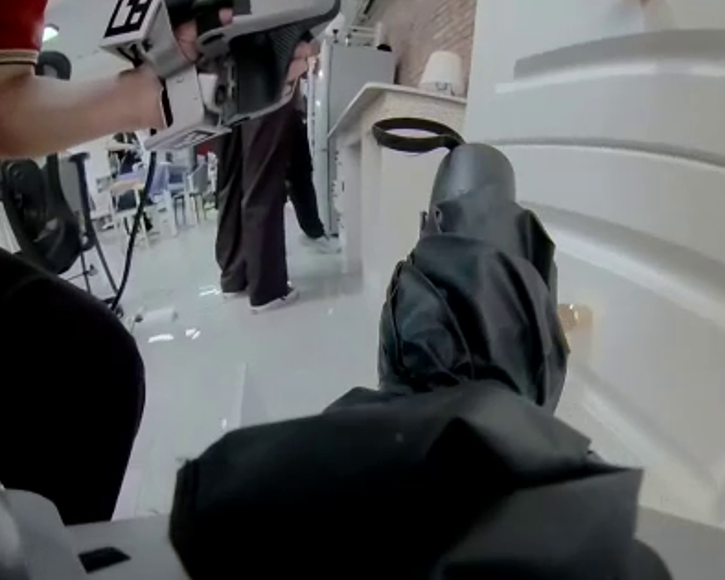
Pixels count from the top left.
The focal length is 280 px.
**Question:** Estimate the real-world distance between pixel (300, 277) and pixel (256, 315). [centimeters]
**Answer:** 40.8

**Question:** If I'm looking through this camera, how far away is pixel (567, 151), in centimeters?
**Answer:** 15.8

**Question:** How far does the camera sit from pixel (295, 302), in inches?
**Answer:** 46.4

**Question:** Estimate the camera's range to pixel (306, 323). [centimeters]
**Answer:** 101.6

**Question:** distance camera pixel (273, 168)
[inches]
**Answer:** 37.4

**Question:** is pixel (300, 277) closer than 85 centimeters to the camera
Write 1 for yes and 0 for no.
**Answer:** 0

